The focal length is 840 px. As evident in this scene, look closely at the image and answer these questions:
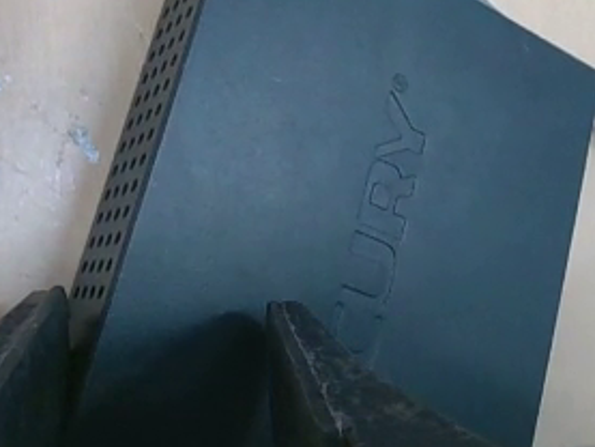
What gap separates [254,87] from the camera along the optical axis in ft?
0.499

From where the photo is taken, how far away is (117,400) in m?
0.137

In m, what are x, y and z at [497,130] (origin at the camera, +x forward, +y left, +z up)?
(0.180, -0.041, 0.019)

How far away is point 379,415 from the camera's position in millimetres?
93

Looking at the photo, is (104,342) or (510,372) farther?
(510,372)

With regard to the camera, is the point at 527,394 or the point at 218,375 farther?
the point at 527,394

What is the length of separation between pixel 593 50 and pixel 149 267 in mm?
154

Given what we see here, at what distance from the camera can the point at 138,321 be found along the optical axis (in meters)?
0.139

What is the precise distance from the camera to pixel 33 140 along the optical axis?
0.158 m

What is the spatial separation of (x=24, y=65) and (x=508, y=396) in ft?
0.388

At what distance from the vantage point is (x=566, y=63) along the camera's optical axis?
0.191 meters

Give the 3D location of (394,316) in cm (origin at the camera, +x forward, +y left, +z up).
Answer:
(16.5, -1.8, -1.8)

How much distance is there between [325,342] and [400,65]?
0.069 m

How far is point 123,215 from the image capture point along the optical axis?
0.477 ft

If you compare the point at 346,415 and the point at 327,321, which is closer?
the point at 346,415

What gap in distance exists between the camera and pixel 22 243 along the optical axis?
0.155 meters

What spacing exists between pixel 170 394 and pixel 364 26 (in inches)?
3.08
